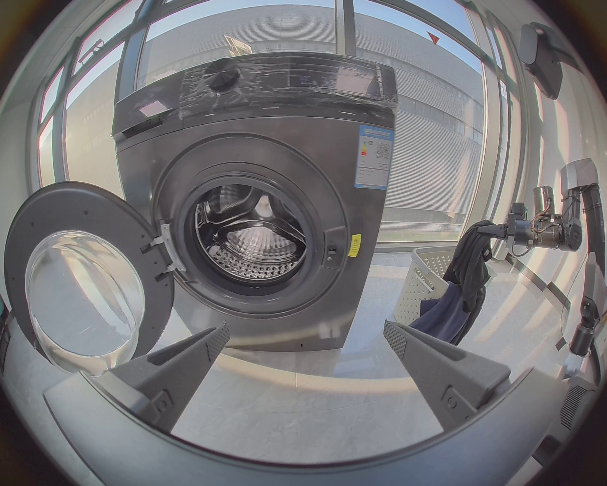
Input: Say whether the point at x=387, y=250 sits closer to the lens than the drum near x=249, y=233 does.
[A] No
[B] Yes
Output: [A] No
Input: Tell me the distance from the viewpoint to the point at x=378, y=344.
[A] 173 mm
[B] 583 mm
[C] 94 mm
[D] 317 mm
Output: [B] 583 mm
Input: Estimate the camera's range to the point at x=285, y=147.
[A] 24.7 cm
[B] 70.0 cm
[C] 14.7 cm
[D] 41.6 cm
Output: [A] 24.7 cm
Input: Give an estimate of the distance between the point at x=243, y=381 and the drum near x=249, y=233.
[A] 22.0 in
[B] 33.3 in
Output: [A] 22.0 in
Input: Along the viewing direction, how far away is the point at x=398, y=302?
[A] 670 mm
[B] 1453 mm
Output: [A] 670 mm
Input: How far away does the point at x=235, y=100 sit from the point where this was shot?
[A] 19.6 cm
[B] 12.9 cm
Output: [A] 19.6 cm
